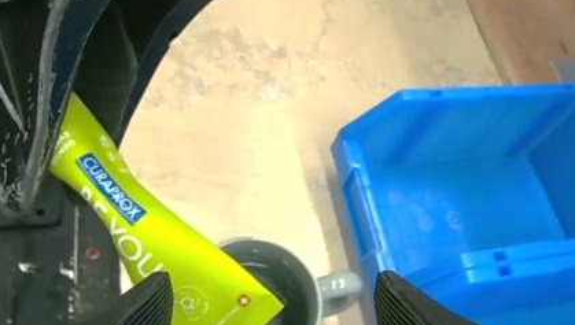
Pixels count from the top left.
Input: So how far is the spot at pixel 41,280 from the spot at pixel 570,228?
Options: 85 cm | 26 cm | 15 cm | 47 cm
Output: 47 cm
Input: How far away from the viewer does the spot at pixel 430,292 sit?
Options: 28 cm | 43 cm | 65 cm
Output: 43 cm
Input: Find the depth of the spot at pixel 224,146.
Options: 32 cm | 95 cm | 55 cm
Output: 55 cm
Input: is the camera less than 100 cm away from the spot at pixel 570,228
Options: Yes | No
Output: Yes
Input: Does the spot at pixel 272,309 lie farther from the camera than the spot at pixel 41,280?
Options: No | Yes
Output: No
